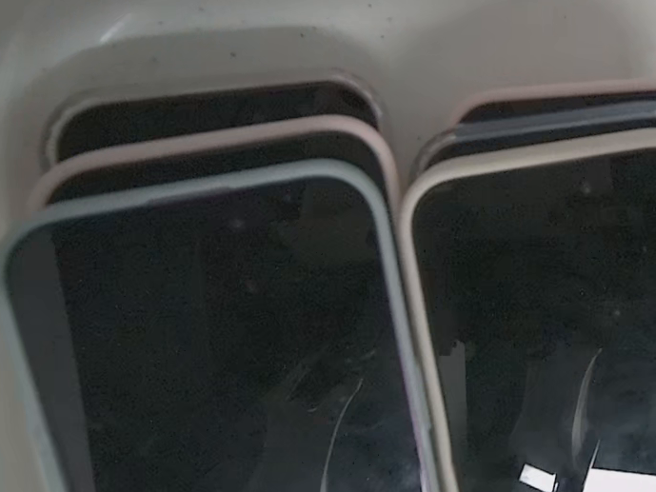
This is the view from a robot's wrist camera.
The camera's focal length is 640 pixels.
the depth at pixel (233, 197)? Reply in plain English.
From where the picture was taken, pixel (233, 197) is about 148 mm away.

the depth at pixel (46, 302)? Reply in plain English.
From where the picture was taken, pixel (46, 302) is about 154 mm away.

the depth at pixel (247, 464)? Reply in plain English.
From where the picture was taken, pixel (247, 464) is about 159 mm away.

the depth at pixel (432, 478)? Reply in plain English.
From where the picture was taken, pixel (432, 478) is about 157 mm away.

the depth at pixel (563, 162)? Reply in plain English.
From where the picture was taken, pixel (563, 162) is about 136 mm away.

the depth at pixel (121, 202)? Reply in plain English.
From where the picture was taken, pixel (121, 202) is about 150 mm away.

